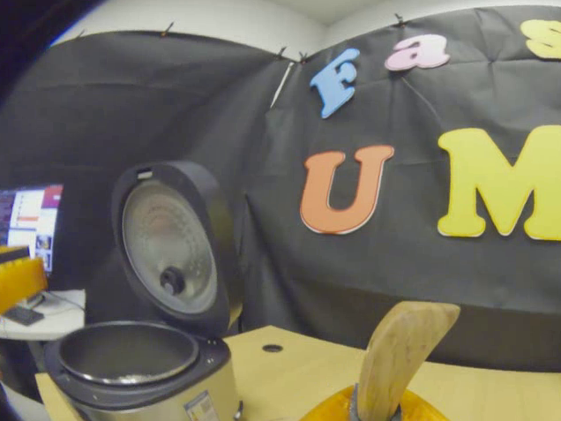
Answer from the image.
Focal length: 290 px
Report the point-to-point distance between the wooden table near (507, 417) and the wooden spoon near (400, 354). I get 43.7 cm.
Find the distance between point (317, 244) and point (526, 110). Estimated: 74.7 cm.
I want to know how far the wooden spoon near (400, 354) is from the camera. 8.6 cm from the camera.
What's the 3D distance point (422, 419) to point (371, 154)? I'd say 84.9 cm.
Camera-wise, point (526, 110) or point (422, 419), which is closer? Point (422, 419) is nearer.
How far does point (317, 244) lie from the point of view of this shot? 88.9 cm from the camera.
